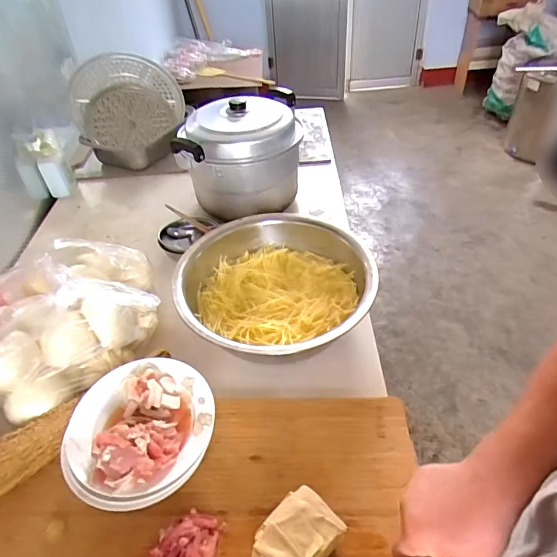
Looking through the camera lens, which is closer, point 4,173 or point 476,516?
point 476,516

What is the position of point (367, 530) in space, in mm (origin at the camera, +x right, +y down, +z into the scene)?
(113, 319, 547)

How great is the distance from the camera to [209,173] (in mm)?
991

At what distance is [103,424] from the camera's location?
63.0 cm

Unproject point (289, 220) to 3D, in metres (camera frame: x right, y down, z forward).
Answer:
(0.024, -0.123, 0.920)

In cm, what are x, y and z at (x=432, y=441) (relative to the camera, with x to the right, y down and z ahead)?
(51.8, 54.5, 144.4)

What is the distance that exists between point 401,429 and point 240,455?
0.242 m

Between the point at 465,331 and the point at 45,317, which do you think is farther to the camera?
the point at 465,331

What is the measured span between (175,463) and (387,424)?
314 mm

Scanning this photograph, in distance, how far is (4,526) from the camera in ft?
1.893

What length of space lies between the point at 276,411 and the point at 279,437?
43mm

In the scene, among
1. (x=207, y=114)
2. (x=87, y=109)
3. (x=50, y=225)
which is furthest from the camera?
(x=87, y=109)

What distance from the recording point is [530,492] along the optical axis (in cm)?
37.1

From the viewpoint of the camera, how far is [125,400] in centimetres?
64.6

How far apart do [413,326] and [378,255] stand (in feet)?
1.660

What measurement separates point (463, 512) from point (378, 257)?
1.954 metres

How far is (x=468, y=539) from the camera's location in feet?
1.223

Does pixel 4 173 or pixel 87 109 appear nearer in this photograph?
pixel 4 173

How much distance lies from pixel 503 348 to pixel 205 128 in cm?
148.7

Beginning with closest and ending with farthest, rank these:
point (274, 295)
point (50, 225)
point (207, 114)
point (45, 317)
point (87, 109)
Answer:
point (45, 317)
point (274, 295)
point (207, 114)
point (50, 225)
point (87, 109)

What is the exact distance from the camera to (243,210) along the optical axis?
3.631 ft

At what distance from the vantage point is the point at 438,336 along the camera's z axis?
6.081 feet

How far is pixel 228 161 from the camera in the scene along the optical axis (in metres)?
0.974
